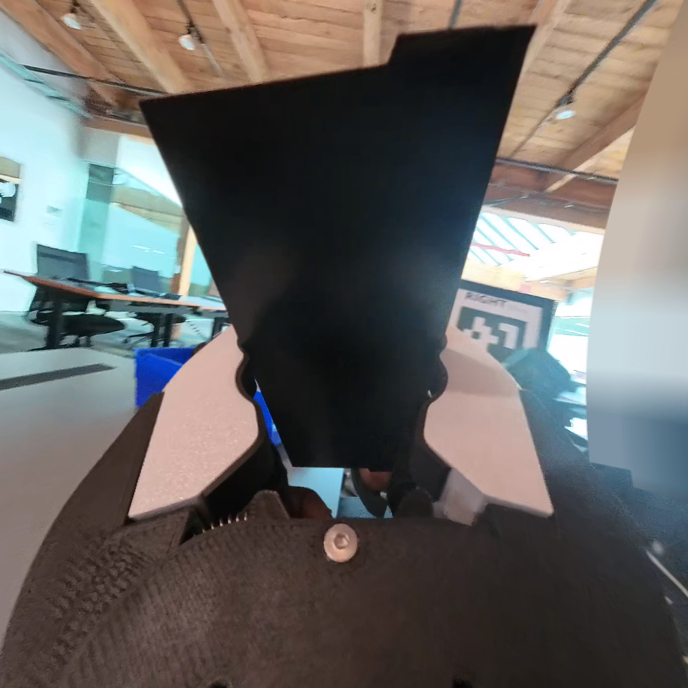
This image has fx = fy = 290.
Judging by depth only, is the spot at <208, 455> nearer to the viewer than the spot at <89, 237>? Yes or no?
yes
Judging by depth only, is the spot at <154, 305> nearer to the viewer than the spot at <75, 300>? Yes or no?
no
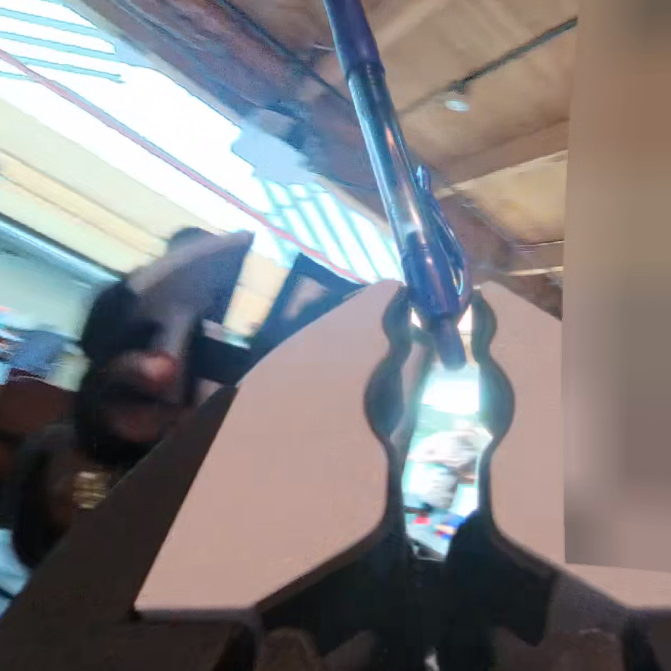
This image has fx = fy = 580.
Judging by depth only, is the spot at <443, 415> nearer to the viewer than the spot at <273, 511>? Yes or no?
no
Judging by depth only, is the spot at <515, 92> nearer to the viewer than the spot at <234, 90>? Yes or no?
yes
